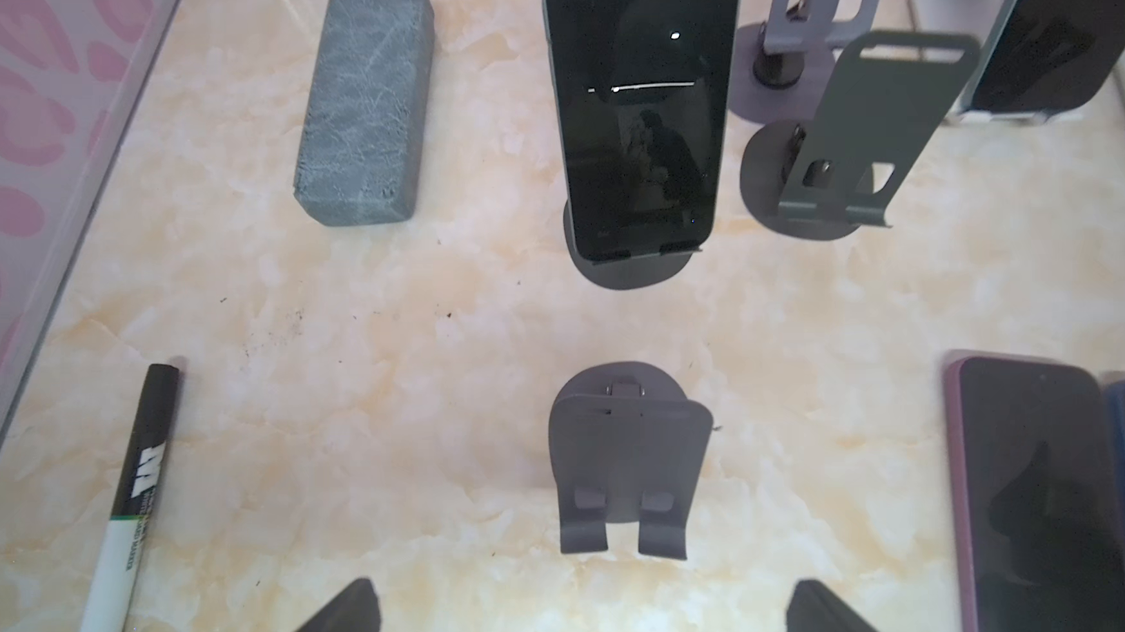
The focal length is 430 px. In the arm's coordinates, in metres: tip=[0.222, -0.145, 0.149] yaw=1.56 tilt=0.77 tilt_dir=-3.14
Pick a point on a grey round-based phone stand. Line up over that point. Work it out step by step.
Grey round-based phone stand: pixel (634, 273)
Going straight down, the gripper lands at: (587, 551)
Error right in the picture ~ 0.029 m
Error up in the picture ~ 0.145 m
Picture right, in the arm's axes = (cos(yaw), sin(yaw)) = (cos(1.56), sin(1.56)) = (0.011, 1.000)
Picture up, in the arm's axes = (-sin(yaw), cos(yaw)) = (-1.000, 0.011)
Move = error right * picture right + error up * picture up = 0.029 * (0.011, 1.000) + 0.145 * (-1.000, 0.011) = (-0.145, 0.031) m
Target = tip + move = (0.222, -0.145) + (-0.145, 0.031) = (0.077, -0.114) m
Length of the move = sqrt((-0.145)**2 + 0.031**2) = 0.148 m
Lined up before the move (within 0.02 m)? 0.148 >= 0.02, so no
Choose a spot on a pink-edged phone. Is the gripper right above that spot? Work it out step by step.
Pink-edged phone: pixel (1042, 576)
Going straight down, the gripper lands at: (587, 551)
Error right in the picture ~ 0.222 m
Error up in the picture ~ -0.015 m
Picture right, in the arm's axes = (cos(yaw), sin(yaw)) = (cos(1.56), sin(1.56)) = (0.011, 1.000)
Picture up, in the arm's axes = (-sin(yaw), cos(yaw)) = (-1.000, 0.011)
Move = error right * picture right + error up * picture up = 0.222 * (0.011, 1.000) + (-0.015) * (-1.000, 0.011) = (0.017, 0.222) m
Target = tip + move = (0.222, -0.145) + (0.017, 0.222) = (0.239, 0.077) m
Length of the move = sqrt(0.017**2 + 0.222**2) = 0.223 m
Lined up (within 0.02 m)? 0.223 >= 0.02, so no
